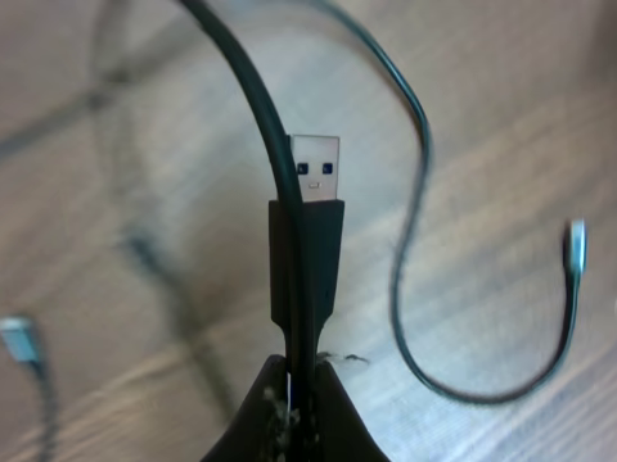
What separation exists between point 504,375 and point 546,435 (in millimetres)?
56

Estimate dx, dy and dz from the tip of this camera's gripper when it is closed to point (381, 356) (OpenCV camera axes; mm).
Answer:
(48, 47, 175)

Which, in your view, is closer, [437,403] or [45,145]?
[45,145]

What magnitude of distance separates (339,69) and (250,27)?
5.8cm

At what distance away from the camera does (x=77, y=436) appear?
0.261 metres

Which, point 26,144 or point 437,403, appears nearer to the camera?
point 26,144

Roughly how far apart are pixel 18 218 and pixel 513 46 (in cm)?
31.8

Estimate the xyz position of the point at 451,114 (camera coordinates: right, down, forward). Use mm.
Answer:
(89, -72, 258)

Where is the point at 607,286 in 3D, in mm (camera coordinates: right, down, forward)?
(199, 37, 276)

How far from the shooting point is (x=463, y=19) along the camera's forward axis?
25.3 cm

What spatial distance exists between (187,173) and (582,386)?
0.298 m

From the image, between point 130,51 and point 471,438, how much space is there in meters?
0.327

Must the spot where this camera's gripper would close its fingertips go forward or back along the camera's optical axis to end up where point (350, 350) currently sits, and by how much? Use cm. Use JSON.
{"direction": "forward", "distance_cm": 17.3}

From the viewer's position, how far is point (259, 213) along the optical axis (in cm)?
25.6

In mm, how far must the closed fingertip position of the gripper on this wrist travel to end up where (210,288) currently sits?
174

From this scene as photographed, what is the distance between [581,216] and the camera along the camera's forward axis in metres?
0.270

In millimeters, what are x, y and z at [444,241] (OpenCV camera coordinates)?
(86, 7, 266)

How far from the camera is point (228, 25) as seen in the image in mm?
244

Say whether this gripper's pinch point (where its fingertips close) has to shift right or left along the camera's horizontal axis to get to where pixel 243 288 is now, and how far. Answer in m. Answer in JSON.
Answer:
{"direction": "left", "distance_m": 0.039}

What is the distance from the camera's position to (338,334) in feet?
0.874

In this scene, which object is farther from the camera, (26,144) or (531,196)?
(531,196)

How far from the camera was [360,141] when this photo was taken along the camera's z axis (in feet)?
0.839

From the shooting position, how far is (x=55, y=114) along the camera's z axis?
24.2 cm

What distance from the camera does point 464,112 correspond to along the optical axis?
259mm

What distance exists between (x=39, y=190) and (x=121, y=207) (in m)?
0.049
